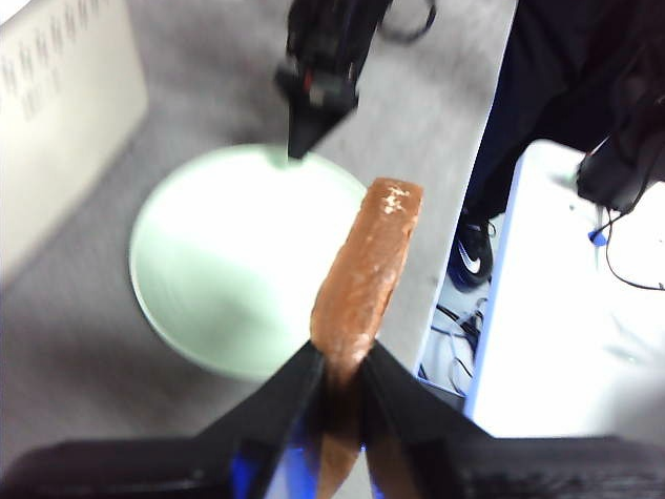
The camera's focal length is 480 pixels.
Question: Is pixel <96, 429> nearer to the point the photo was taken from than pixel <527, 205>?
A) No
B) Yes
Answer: B

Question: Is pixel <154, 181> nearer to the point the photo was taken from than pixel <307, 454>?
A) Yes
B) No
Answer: B

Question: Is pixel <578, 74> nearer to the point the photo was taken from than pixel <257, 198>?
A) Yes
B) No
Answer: B

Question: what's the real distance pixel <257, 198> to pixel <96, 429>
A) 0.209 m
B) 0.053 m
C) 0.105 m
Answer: A

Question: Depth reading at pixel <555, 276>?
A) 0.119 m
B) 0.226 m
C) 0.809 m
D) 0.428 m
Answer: D

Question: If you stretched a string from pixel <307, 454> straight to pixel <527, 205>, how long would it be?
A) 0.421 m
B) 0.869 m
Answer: A

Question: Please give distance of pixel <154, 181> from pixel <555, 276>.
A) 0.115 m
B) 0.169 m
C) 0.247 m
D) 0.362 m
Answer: D

